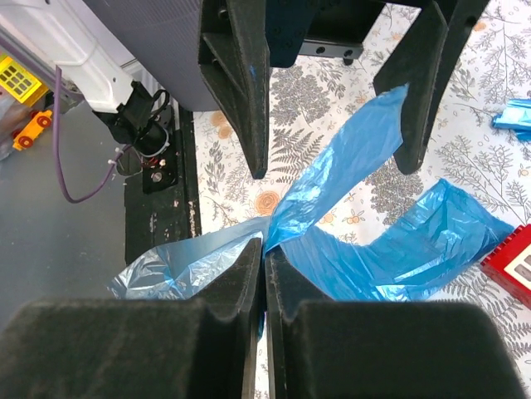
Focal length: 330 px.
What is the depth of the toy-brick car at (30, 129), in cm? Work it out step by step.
True size ≈ 12.0 cm
Endpoints: (14, 148), (49, 110)
Size in the image = √((49 - 14)² + (148 - 110)²) = 52 px
Distance = focal length · true size / size in the image = 330 · 12.0 / 52 = 76.2 cm
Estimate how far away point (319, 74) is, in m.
0.58
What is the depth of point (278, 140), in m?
0.54
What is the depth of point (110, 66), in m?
0.46
